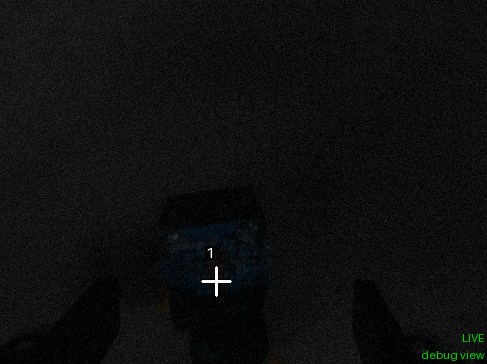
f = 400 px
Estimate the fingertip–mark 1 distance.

4.0 cm

